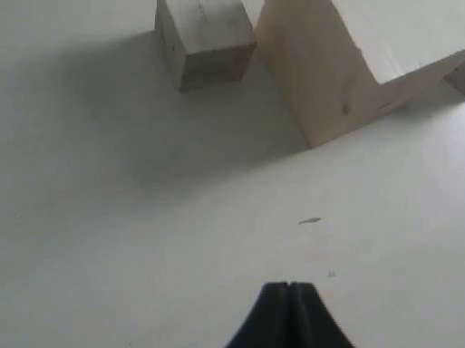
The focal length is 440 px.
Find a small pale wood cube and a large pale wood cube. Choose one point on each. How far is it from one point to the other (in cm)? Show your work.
Small pale wood cube: pixel (206, 35), depth: about 21.9 cm
Large pale wood cube: pixel (347, 61), depth: about 20.4 cm
Difference in the image plane: about 6.9 cm
Depth difference = 21.9 - 20.4 = 1.5 cm
Total distance = sqrt(difference in the image plane^2 + depth difference^2) = sqrt(6.9^2 + 1.5^2) = 7.1 cm
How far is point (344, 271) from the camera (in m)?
0.25
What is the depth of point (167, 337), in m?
0.22
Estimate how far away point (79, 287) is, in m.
0.21
